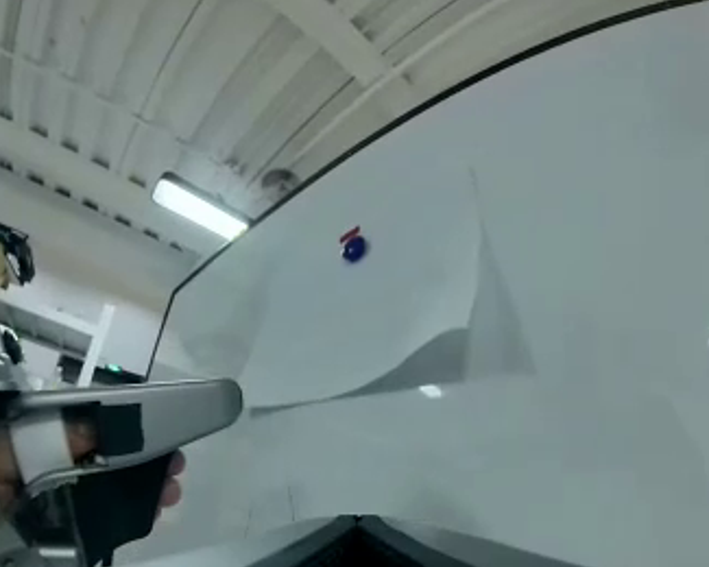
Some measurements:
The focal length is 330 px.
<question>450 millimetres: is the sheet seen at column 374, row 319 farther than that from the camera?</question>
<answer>No</answer>
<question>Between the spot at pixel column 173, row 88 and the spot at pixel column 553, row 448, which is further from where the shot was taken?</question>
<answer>The spot at pixel column 173, row 88</answer>
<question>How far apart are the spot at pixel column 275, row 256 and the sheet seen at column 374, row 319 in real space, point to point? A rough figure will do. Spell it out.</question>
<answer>Two hundred forty-nine millimetres</answer>
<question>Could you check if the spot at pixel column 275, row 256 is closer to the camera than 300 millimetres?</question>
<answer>No</answer>
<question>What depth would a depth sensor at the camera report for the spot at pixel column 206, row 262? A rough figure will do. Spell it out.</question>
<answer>Seven hundred thirty-four millimetres</answer>
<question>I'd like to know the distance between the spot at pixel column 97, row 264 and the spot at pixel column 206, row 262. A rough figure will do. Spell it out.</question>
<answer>Two thousand two hundred twenty millimetres</answer>
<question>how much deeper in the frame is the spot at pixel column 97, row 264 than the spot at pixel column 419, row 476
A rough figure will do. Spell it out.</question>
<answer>Two thousand thirty-two millimetres</answer>
